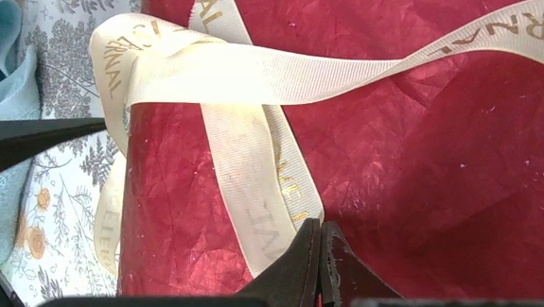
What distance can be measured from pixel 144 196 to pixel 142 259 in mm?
30

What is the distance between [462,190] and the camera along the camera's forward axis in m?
0.128

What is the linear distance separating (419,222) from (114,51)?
16.0 cm

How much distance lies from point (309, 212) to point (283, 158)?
0.94 inches

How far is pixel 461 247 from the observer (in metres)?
0.129

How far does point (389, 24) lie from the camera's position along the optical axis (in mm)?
145

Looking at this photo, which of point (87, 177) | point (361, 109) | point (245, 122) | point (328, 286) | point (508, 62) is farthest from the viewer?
point (87, 177)

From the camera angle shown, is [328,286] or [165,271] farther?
[165,271]

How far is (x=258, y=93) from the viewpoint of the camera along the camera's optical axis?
0.548 feet

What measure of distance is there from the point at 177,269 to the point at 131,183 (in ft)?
0.161

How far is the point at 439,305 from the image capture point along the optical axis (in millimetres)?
31

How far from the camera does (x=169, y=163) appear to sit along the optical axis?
0.187m

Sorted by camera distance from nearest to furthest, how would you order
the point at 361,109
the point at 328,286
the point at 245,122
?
the point at 328,286 < the point at 361,109 < the point at 245,122

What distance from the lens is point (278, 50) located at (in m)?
0.169

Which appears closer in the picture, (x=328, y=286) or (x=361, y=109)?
(x=328, y=286)

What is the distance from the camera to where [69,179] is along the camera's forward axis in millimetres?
340

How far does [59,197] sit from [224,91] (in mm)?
239

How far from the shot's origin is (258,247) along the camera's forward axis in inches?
6.47

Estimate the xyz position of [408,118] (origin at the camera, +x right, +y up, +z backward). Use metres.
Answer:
(0.047, 0.012, -0.138)

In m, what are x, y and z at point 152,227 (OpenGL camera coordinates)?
(-0.054, -0.034, -0.194)

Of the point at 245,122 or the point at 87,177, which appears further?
the point at 87,177

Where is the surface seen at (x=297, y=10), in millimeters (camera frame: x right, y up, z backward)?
(11, 56, -165)

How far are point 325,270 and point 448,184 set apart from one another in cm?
6.1
